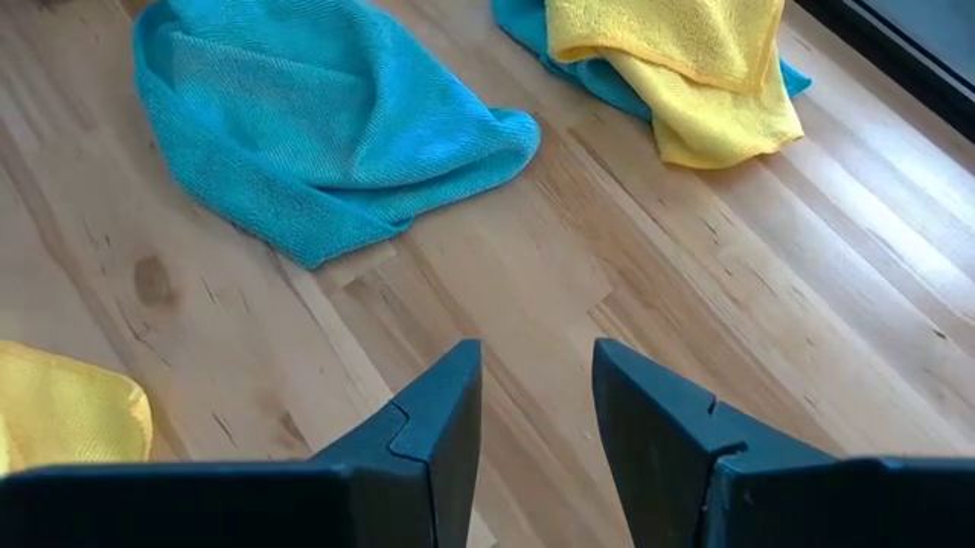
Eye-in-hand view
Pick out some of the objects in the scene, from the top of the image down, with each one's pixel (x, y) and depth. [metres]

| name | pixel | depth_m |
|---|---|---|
| blue cloth | [524, 20] | 0.328 |
| yellow cloth | [709, 73] | 0.300 |
| blue cloth | [320, 130] | 0.276 |
| yellow cloth | [55, 410] | 0.218 |

